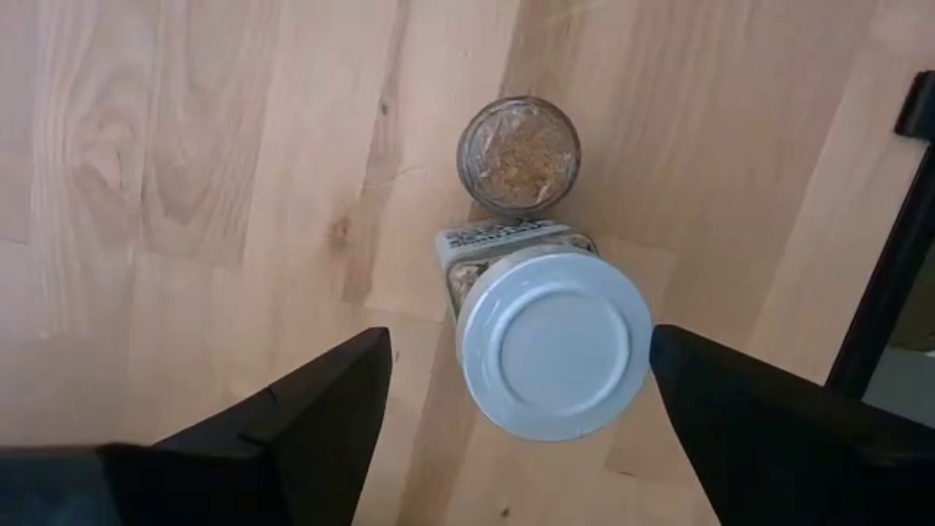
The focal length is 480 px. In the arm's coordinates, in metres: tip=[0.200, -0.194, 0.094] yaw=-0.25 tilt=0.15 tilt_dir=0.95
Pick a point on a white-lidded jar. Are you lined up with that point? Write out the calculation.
White-lidded jar: at (552, 347)
Going straight down, the gripper lands at: (514, 350)
Offset right in the picture ≈ 0.008 m
Offset up in the picture ≈ 0.003 m
Picture right, in the arm's axes = (cos(yaw), sin(yaw)) = (cos(-0.25), sin(-0.25)) = (0.969, -0.247)
Picture up, in the arm's axes = (-sin(yaw), cos(yaw)) = (0.247, 0.969)
Move = offset right * picture right + offset up * picture up = 0.008 * (0.969, -0.247) + 0.003 * (0.247, 0.969) = (0.008, 0.001) m
Goal = tip + move = (0.200, -0.194) + (0.008, 0.001) = (0.208, -0.193) m
Length of the move = sqrt(0.008^2 + 0.001^2) = 0.008 m
Lined up (within 0.02 m)? 0.008 < 0.02, so yes
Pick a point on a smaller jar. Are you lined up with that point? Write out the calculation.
Smaller jar: at (520, 151)
Going straight down, the gripper lands at: (514, 350)
Offset right in the picture ≈ 0.008 m
Offset up in the picture ≈ 0.045 m
Picture right, in the arm's axes = (cos(yaw), sin(yaw)) = (cos(-0.25), sin(-0.25)) = (0.969, -0.247)
Picture up, in the arm's axes = (-sin(yaw), cos(yaw)) = (0.247, 0.969)
Move = offset right * picture right + offset up * picture up = 0.008 * (0.969, -0.247) + 0.045 * (0.247, 0.969) = (0.019, 0.042) m
Goal = tip + move = (0.200, -0.194) + (0.019, 0.042) = (0.219, -0.152) m
Length of the move = sqrt(0.019^2 + 0.042^2) = 0.046 m
Lined up (within 0.02 m)? 0.046 >= 0.02, so no
